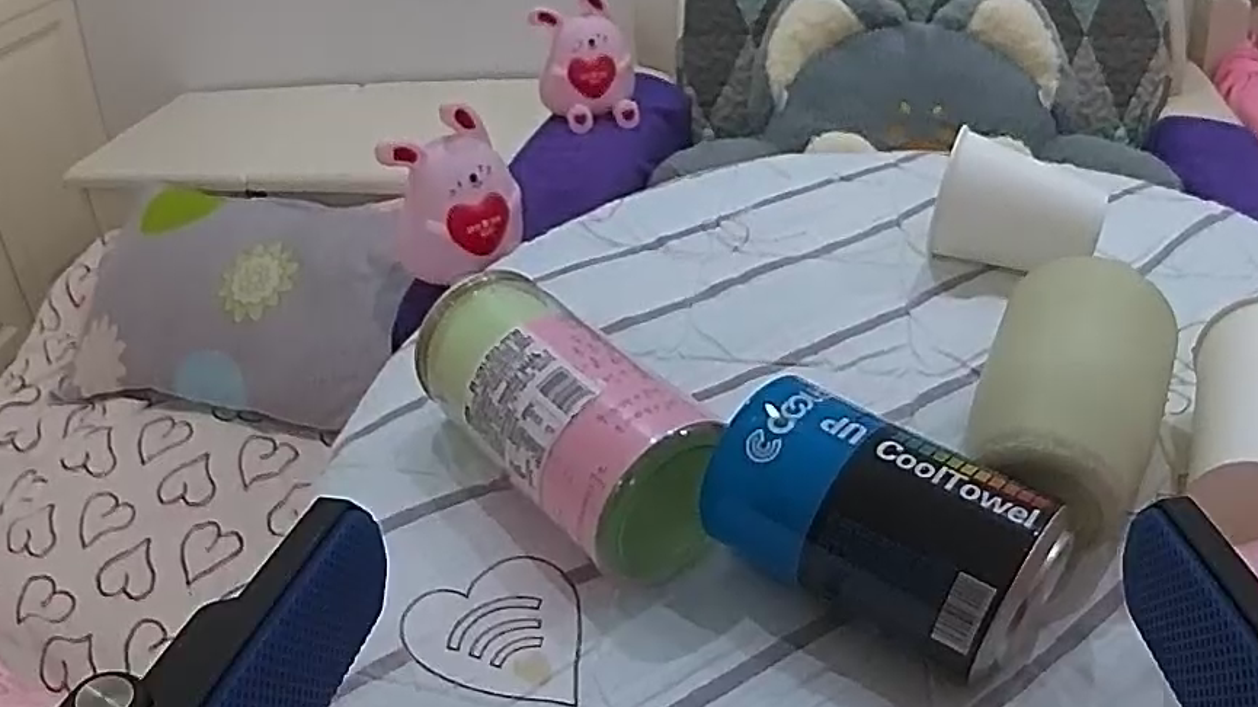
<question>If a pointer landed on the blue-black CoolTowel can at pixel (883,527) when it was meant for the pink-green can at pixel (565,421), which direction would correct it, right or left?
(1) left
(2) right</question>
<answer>1</answer>
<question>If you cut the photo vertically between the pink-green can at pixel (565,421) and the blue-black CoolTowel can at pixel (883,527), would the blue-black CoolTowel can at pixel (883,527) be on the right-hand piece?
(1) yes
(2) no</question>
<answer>1</answer>
